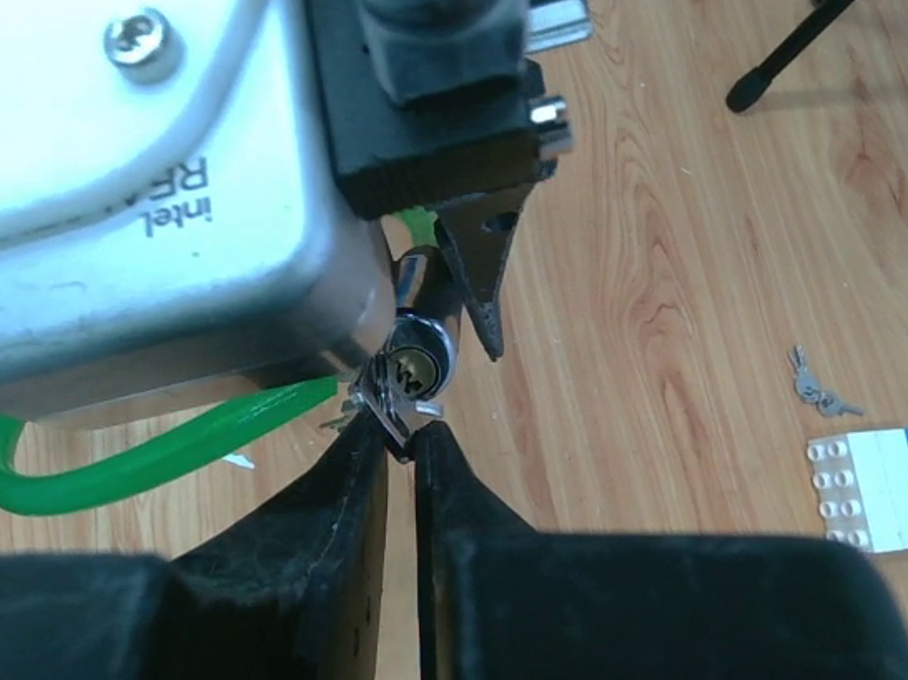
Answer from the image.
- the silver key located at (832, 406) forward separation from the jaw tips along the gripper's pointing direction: 16.3 cm
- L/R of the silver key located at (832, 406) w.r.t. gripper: Right
